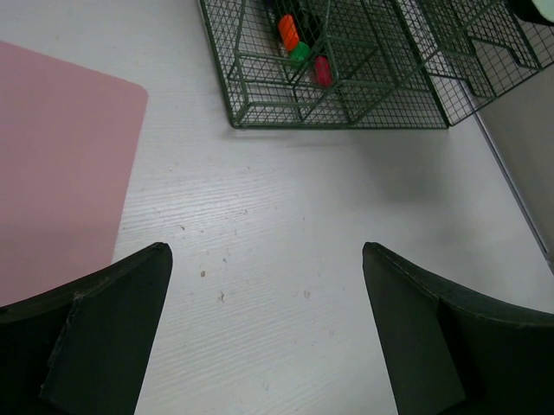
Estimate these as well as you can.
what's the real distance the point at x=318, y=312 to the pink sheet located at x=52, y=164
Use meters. That's roughly 0.281 meters.
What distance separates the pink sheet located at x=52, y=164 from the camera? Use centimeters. I'd say 28.5 centimeters.
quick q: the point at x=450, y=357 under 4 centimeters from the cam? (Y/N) N.
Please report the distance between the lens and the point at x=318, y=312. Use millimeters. Its depth is about 348 millimeters.
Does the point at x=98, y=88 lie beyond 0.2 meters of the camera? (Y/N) Y.
